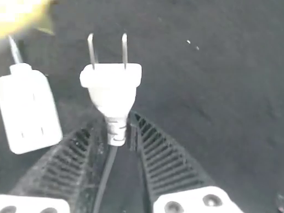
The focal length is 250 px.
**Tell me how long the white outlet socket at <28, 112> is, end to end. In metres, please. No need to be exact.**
0.06 m

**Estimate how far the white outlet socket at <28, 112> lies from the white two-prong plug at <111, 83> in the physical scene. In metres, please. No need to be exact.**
0.08 m

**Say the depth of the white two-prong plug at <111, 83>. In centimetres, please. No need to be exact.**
10 cm

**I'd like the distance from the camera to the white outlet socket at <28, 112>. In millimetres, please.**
158 mm

